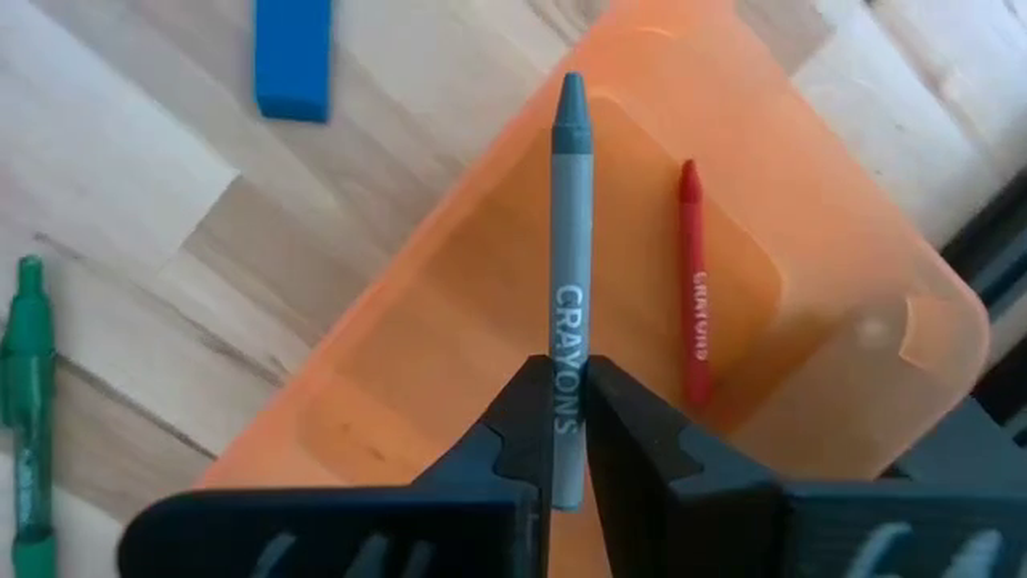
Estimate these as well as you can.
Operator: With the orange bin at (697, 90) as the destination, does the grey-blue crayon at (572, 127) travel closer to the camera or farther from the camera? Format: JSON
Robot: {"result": "farther"}
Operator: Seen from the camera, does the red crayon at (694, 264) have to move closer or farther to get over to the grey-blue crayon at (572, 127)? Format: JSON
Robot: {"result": "closer"}
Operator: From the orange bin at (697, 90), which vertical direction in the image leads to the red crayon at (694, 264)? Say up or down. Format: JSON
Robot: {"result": "down"}
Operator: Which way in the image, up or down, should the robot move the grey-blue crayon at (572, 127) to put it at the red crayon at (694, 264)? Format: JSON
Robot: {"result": "down"}
